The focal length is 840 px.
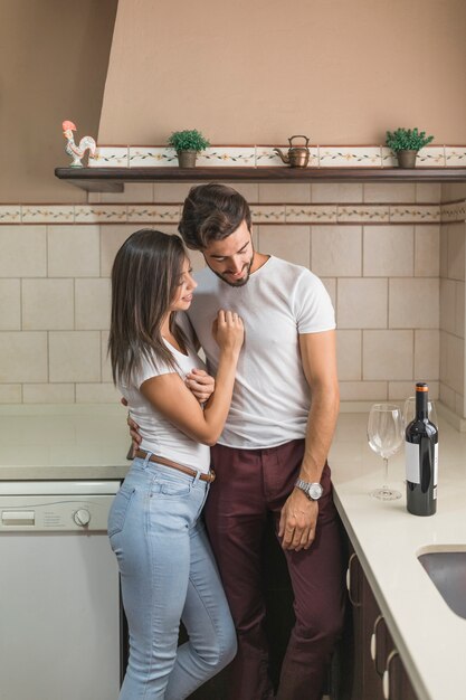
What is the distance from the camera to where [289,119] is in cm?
262

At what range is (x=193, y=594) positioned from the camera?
214 cm

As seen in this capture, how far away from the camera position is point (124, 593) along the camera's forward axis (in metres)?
2.05

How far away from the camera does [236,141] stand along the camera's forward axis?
2.62 meters

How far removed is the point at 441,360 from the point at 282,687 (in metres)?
1.36

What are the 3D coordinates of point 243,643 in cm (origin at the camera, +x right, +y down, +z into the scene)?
(3, 78, 226)

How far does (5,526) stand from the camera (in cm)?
238

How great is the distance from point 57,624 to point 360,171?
5.25 feet

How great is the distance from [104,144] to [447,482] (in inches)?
57.0

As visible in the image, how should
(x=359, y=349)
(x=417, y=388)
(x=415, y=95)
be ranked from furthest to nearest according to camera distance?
(x=359, y=349) → (x=415, y=95) → (x=417, y=388)

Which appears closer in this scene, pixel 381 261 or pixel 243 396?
pixel 243 396

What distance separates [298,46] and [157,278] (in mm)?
1092

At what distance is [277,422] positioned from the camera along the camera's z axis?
2170 mm

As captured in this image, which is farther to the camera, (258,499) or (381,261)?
(381,261)

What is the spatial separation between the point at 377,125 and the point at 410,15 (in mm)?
361

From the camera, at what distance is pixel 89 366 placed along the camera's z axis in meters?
3.09

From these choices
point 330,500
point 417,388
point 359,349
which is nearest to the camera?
point 417,388

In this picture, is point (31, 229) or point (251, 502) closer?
point (251, 502)

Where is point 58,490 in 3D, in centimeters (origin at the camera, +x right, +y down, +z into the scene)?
(-49, 40, 239)

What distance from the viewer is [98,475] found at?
240 centimetres

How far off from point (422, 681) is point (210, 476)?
1.02m

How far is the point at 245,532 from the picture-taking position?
2.23 meters

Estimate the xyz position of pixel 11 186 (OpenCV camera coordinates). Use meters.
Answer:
(-0.79, -0.59, 3.02)
